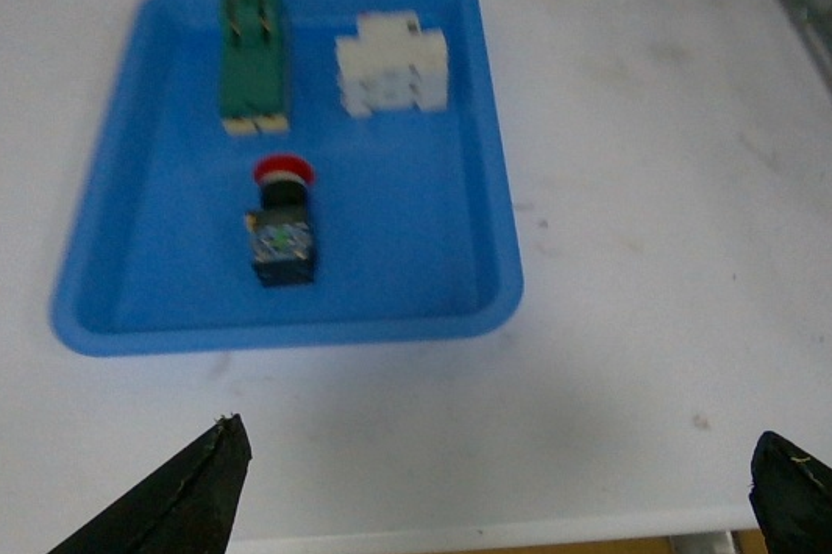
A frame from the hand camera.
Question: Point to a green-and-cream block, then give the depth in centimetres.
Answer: <252, 53>, 42.5 cm

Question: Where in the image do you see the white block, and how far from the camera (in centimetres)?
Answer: <392, 64>, 41.2 cm

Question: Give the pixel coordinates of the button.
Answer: <283, 223>

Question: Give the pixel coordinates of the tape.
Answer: no tape in this image

